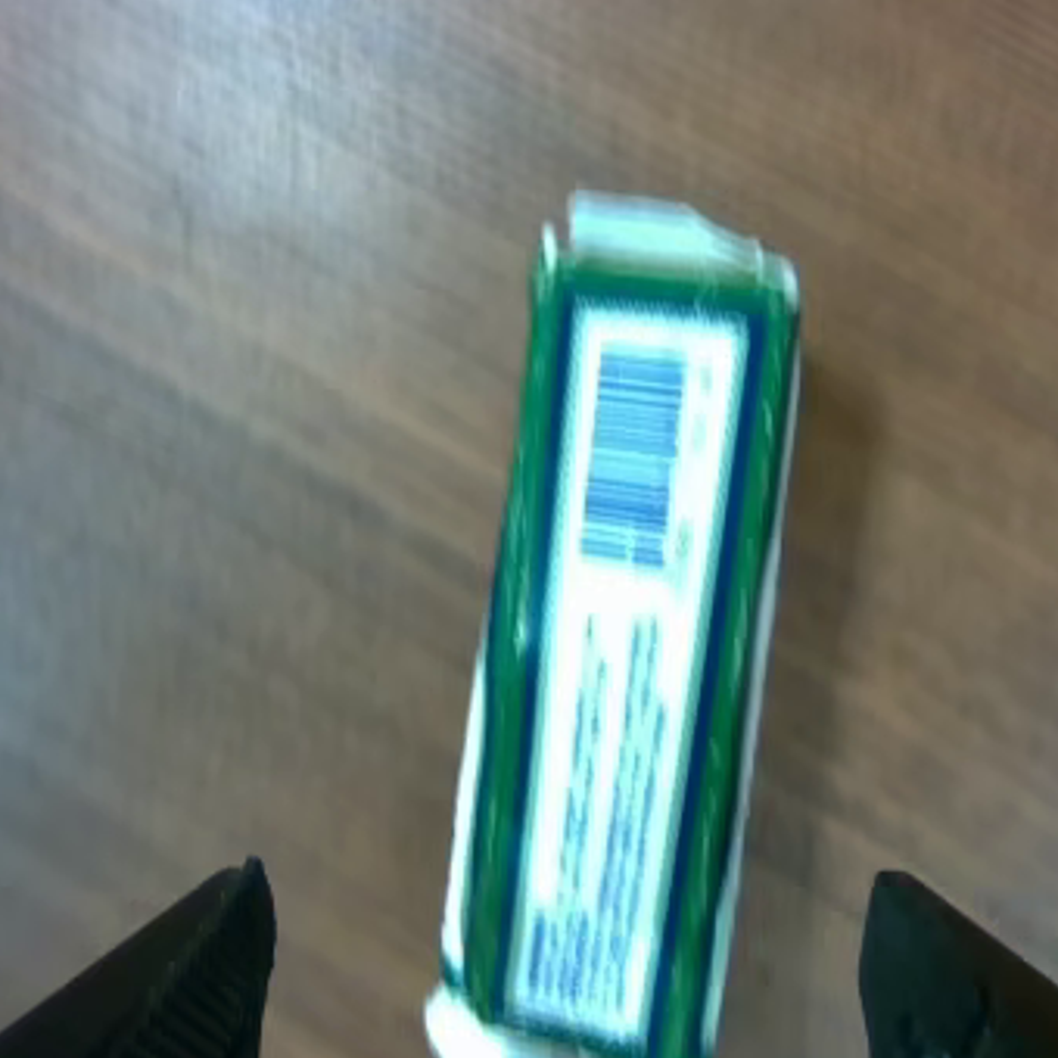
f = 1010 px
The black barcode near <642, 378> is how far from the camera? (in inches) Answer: 4.1 inches
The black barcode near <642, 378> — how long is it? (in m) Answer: 0.022 meters
